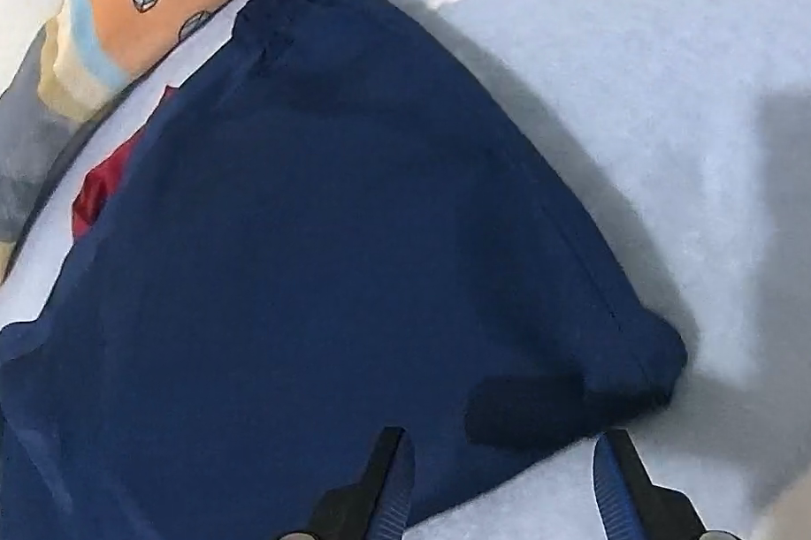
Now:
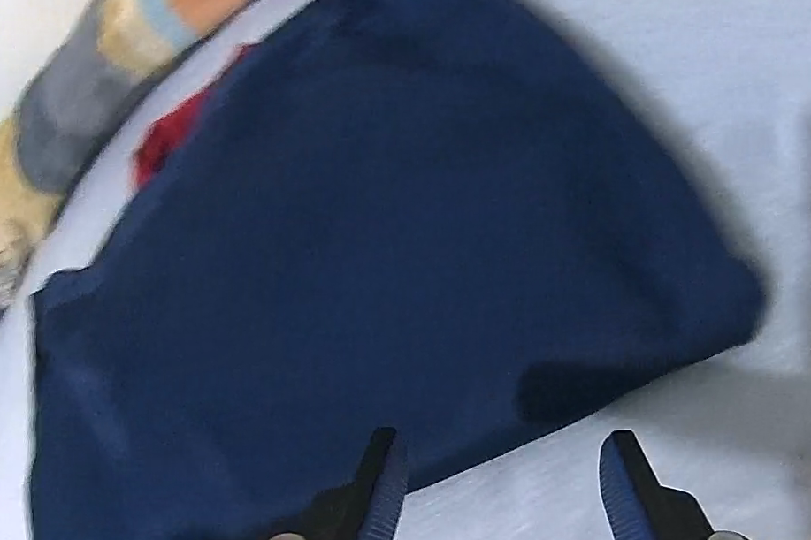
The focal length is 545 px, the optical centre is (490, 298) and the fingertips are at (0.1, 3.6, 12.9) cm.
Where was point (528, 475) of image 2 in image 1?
out of view
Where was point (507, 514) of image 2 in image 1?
out of view
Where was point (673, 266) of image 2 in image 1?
[588, 321]
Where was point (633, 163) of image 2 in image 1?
[537, 210]
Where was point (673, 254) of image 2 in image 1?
[581, 310]
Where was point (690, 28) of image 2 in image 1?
[610, 48]
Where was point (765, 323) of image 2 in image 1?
[691, 379]
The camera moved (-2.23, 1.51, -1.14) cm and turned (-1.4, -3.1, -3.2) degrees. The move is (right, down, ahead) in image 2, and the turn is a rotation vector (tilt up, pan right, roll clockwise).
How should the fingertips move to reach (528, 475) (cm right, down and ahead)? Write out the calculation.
Same point in image 1: out of view, so can't triangulate
Depth by eye ≈ 17.2 cm
Right of the camera ≈ 1.2 cm
Down from the camera ≈ 5.8 cm
From the fingertips = (right, down, depth) - fingertips = (1.2, 5.8, 17.2) - (0.1, 3.6, 12.9) = (1.1, 2.2, 4.3) cm
Between the fingers? no
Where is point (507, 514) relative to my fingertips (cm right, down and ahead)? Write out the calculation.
Same point in image 1: out of view, so can't triangulate
Depth by eye ≈ 17.1 cm
Right of the camera ≈ 0.6 cm
Down from the camera ≈ 7.2 cm
From the fingertips = (right, down, depth) - fingertips = (0.6, 7.2, 17.1) - (0.1, 3.6, 12.9) = (0.5, 3.6, 4.2) cm
Between the fingers? no
